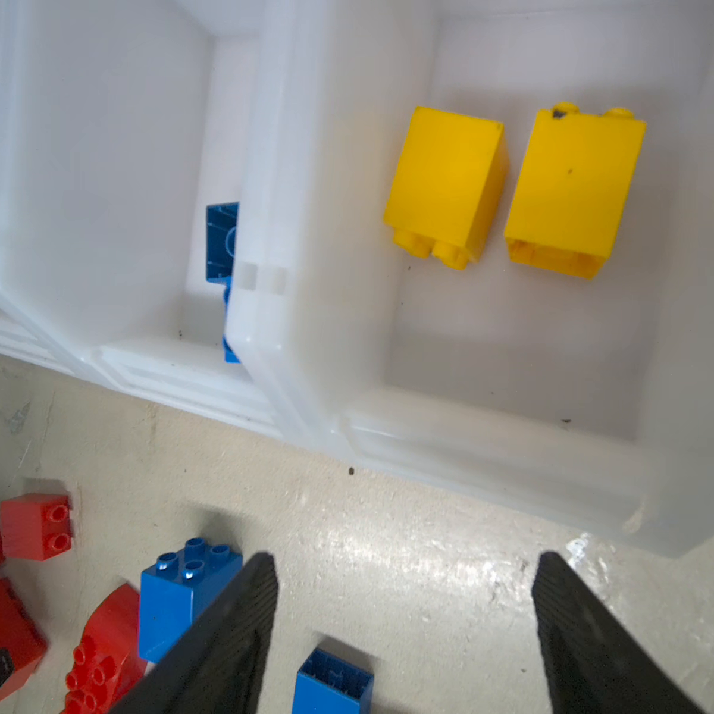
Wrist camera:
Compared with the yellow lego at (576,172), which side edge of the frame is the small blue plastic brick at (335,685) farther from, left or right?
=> Right
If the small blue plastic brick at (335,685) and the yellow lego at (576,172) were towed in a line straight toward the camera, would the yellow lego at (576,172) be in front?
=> Yes
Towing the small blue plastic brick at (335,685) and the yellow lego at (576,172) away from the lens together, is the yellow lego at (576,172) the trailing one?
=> Yes
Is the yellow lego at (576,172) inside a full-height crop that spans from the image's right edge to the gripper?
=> Yes
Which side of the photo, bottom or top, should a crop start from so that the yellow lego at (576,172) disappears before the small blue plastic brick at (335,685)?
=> Top
